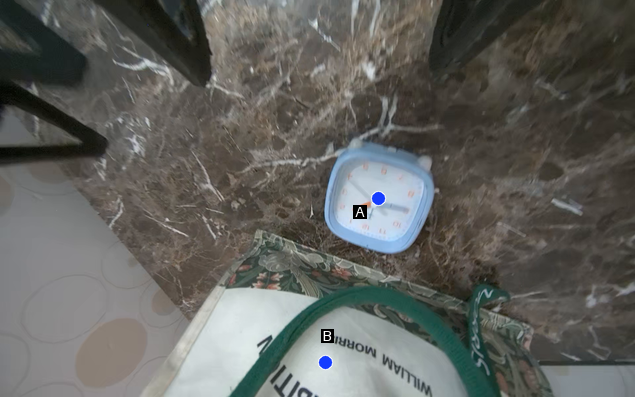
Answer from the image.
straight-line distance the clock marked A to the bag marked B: 13.2 cm.
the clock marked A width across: 9.1 cm.
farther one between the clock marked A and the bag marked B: The clock.
